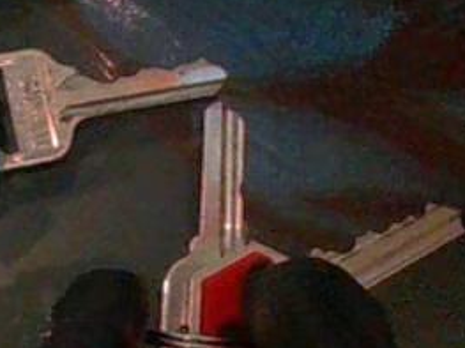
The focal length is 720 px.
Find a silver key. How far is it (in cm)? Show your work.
Location: (48, 98)
Edges: (5, 112), (223, 71)
Size in pixels = √((223 − 5)² + (112 − 71)²) = 222 px
Physical size ≈ 3.7 cm
Distance = focal length × physical size ÷ size in pixels = 720 × 3.7 ÷ 222 = 12.0 cm
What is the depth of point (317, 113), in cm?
13.0
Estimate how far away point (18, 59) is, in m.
0.116
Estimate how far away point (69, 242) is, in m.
0.115
